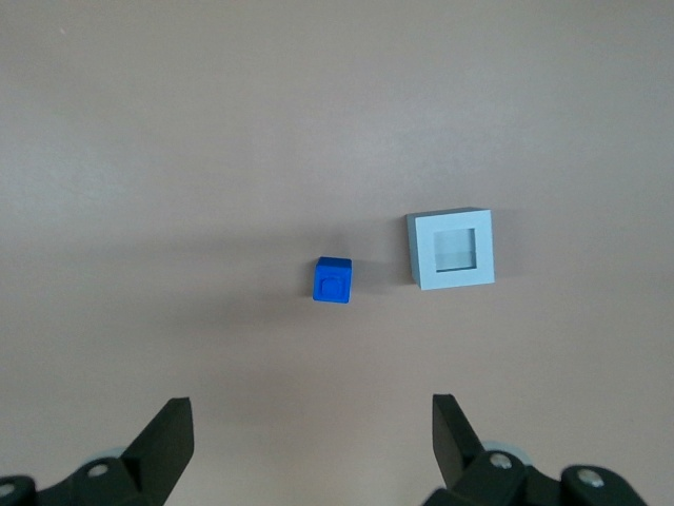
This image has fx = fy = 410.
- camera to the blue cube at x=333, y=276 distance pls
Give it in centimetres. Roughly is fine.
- Approximately 51 centimeters
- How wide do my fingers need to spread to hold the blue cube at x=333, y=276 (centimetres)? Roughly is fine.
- Approximately 4 centimeters
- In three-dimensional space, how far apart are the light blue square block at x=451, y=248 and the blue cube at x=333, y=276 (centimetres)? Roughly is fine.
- Approximately 15 centimeters
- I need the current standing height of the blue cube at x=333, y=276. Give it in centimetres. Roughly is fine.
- Approximately 7 centimeters
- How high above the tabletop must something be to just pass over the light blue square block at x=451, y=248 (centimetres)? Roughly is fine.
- Approximately 8 centimeters
